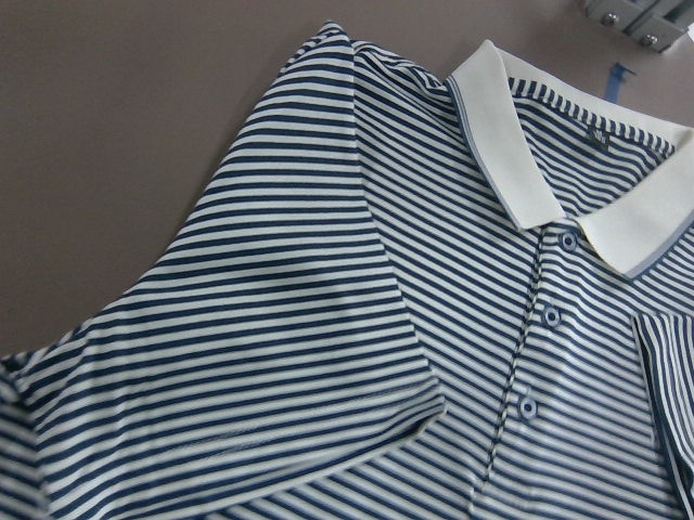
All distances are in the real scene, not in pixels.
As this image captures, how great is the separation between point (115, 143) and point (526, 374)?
229 millimetres

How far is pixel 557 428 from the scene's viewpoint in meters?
0.252

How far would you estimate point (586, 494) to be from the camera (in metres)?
0.247

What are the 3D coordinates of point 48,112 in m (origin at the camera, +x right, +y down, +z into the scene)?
(-0.137, -0.069, 0.231)

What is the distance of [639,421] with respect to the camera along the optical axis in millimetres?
268

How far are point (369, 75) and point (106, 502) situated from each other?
23.7 cm

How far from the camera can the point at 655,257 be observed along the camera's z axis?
0.971 feet

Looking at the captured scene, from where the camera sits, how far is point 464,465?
9.24 inches

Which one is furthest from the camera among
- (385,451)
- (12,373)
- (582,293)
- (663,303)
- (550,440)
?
(663,303)

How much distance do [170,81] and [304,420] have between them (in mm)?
177

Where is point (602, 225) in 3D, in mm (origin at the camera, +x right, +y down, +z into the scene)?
(150, -22, 296)

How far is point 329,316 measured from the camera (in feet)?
0.769

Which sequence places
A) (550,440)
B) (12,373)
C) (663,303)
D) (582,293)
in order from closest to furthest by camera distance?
(12,373) < (550,440) < (582,293) < (663,303)

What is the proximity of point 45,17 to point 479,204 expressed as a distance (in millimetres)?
240

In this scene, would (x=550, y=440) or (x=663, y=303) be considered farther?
(x=663, y=303)

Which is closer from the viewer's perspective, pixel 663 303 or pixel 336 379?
pixel 336 379

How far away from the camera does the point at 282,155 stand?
0.242 meters

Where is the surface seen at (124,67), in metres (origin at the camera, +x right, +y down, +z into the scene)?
(-0.110, -0.096, 0.247)

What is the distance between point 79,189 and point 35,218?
0.022 metres

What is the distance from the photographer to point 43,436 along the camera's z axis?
19.0cm

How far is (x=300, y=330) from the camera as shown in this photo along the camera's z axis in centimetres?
23.0

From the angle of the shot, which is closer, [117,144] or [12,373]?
[12,373]

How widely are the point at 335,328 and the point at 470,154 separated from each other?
0.132 m
